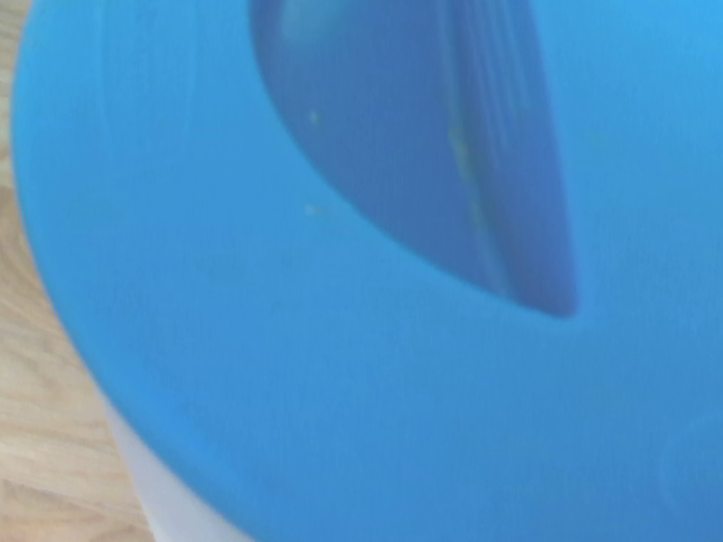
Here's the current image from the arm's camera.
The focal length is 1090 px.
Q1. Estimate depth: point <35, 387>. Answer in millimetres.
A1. approximately 375 mm

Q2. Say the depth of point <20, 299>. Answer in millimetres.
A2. approximately 394 mm

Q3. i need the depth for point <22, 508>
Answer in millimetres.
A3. approximately 351 mm

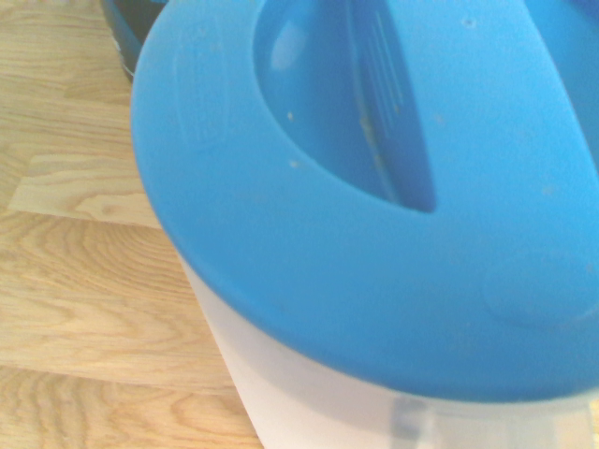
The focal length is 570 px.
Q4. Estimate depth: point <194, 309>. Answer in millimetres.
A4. approximately 367 mm

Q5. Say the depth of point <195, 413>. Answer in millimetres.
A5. approximately 332 mm

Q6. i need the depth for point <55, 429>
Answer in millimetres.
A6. approximately 326 mm

